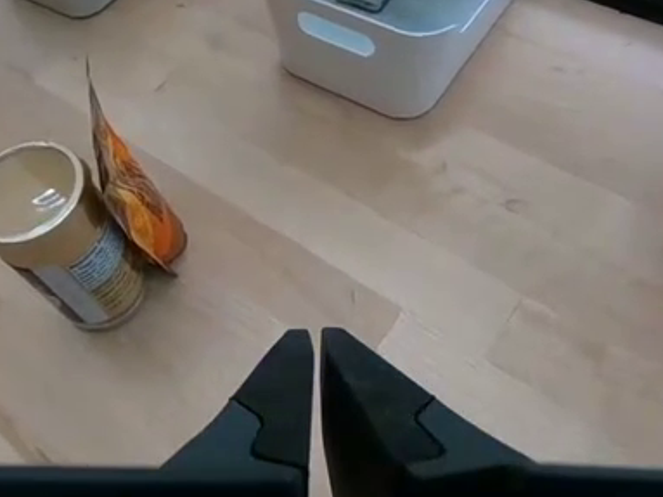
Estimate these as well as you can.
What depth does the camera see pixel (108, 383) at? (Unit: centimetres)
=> 31 centimetres
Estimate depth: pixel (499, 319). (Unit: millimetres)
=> 331 millimetres
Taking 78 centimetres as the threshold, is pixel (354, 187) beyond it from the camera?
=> Nope
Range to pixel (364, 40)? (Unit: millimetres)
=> 373 millimetres
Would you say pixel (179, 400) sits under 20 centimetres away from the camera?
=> Nope
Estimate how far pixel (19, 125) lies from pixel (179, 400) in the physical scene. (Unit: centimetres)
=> 26 centimetres
